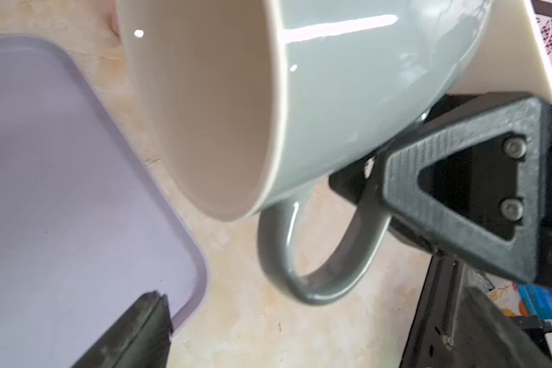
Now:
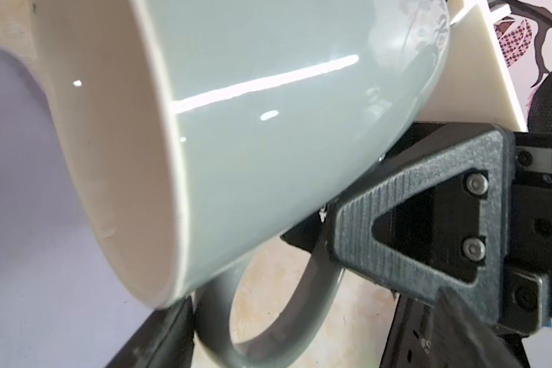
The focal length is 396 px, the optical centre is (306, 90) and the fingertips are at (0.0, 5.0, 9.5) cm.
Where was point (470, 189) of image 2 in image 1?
[508, 152]
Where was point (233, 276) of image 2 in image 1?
[294, 208]
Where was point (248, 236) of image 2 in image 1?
[314, 168]
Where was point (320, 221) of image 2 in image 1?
[365, 174]
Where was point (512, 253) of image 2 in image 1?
[549, 216]
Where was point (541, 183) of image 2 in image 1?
out of view
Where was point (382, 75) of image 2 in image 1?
[419, 41]
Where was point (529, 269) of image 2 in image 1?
out of view
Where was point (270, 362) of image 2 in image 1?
[328, 291]
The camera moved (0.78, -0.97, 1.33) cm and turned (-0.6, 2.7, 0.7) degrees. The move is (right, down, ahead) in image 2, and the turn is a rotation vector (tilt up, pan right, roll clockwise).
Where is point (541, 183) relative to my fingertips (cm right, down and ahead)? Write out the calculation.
Same point in image 1: out of view, so can't triangulate
Depth ≈ 15.6 cm
Right of the camera ≈ 9.3 cm
Down from the camera ≈ 3.5 cm
Offset = (right, down, depth) − fingertips = (9.3, 3.5, 15.6) − (0.0, 5.0, 9.5) = (9.3, -1.5, 6.1) cm
If I closed now, would that point be between the fingertips? no
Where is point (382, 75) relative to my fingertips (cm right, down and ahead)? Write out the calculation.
Same point in image 1: (419, 41)
Lens distortion: small, but non-square pixels can throw off triangulation
Depth ≈ 9.4 cm
Right of the camera = (x − centre x) × depth / focal length = (382 − 306) × 9.4 / 396 = 1.8 cm
Down from the camera = (y − centre y) × depth / focal length = (75 − 90) × 9.4 / 396 = -0.4 cm
Offset = (right, down, depth) − fingertips = (1.8, -0.4, 9.4) − (0.0, 5.0, 9.5) = (1.8, -5.4, -0.1) cm
If I closed now, would that point be between the fingertips? no
